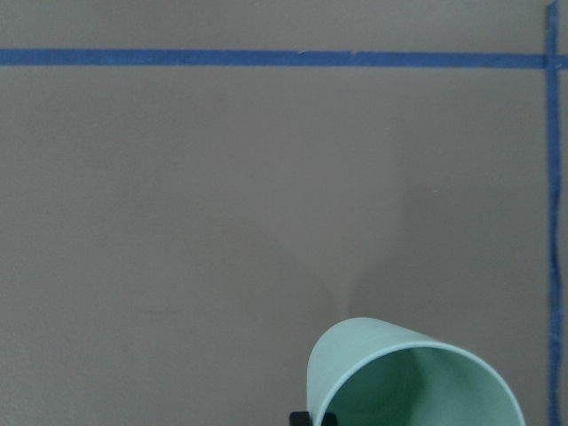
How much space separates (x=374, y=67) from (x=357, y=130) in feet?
0.140

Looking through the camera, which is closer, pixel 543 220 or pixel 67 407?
pixel 67 407

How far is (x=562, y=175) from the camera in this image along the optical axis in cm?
27.4

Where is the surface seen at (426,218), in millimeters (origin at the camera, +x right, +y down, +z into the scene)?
(93, 3, 269)

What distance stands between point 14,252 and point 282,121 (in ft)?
0.596

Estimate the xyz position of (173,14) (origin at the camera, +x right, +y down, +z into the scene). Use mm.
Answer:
(-68, -124, 254)

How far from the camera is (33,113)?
0.814 feet

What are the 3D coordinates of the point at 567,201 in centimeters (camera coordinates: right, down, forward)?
(18.9, -0.9, 27.4)

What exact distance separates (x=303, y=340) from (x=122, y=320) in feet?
0.372

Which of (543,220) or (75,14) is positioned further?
(543,220)

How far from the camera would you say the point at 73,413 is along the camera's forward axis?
251mm

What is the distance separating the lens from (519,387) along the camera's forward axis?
27.2 centimetres

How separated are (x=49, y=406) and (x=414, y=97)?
299mm

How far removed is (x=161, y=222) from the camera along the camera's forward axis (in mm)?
255

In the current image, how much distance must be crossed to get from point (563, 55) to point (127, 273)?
0.318 m

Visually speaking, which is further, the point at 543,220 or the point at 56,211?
the point at 543,220

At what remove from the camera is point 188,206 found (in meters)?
0.256

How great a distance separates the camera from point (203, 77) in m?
0.256

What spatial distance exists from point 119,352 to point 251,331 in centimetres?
8.2

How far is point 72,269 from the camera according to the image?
0.822 feet

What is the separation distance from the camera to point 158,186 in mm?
255
